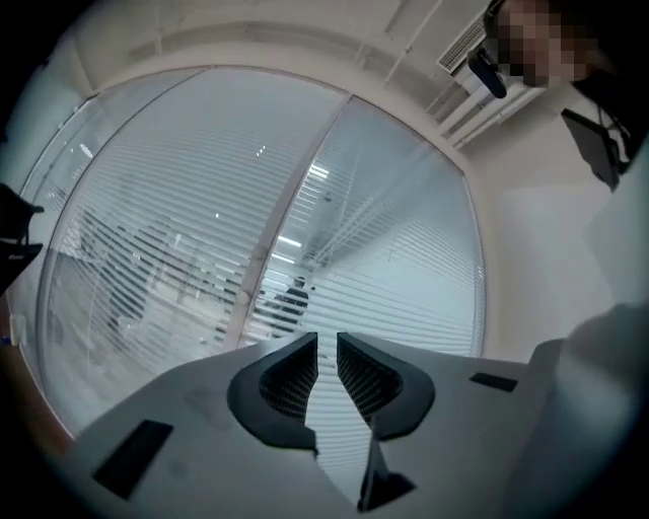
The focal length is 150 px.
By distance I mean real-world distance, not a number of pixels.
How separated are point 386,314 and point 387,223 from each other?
12.14 inches

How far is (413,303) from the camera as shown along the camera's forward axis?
471 mm

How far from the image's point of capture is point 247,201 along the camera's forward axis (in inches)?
14.66

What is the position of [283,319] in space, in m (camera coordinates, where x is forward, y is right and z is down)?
(0.339, -0.102, 0.143)

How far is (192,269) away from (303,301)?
0.938ft

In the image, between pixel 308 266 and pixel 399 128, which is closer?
pixel 308 266

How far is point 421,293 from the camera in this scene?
494 mm

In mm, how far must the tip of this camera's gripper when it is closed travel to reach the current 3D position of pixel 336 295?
290

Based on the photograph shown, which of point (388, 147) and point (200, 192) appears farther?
point (388, 147)

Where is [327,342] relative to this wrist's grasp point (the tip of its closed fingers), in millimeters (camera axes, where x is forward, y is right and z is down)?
(247, -8, 156)

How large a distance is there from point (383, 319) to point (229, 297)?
41.5cm

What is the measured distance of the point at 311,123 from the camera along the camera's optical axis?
1.719ft

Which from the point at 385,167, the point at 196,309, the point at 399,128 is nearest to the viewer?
the point at 196,309

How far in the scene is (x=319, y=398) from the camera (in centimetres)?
31.1

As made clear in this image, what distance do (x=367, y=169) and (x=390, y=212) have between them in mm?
204

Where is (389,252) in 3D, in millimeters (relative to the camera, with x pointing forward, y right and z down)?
(483, 207, -20)

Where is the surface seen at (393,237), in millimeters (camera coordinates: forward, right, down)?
(506, 233, -74)

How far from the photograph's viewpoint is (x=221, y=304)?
29.8 centimetres

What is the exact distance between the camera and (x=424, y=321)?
47.3 centimetres

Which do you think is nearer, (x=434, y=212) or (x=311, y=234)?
(x=311, y=234)

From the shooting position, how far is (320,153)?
0.501 meters

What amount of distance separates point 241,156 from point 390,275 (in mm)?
607

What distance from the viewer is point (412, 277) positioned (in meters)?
0.494

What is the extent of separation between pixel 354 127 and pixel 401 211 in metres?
0.501

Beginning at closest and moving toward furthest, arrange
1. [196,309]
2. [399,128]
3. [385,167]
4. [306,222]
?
1. [196,309]
2. [306,222]
3. [385,167]
4. [399,128]

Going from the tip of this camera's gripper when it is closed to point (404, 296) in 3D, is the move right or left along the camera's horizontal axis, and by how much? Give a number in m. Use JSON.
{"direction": "right", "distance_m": 0.244}

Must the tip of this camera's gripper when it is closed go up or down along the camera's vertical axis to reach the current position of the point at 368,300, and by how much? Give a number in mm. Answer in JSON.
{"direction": "down", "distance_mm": 66}
